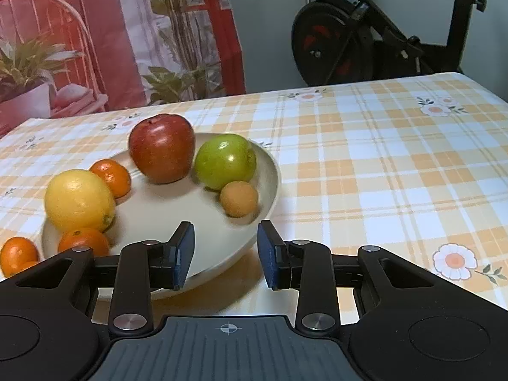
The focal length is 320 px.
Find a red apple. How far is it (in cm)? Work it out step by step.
Position in the image: (161, 148)
Edges: (132, 160), (195, 138)
Span in pixels = sqrt((195 - 132)^2 + (160 - 138)^2) = 67 px
Real span: about 5.7 cm
Distance = focal length * real span / span in pixels = 320 * 5.7 / 67 = 27.2 cm
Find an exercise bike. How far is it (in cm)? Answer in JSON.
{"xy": [368, 42], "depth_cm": 108.8}
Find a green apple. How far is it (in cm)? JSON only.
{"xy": [225, 161], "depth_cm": 23.7}
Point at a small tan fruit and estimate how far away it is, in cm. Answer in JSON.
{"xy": [238, 199], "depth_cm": 21.8}
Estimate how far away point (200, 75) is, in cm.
99.2
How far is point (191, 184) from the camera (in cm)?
27.6
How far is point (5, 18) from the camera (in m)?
0.56
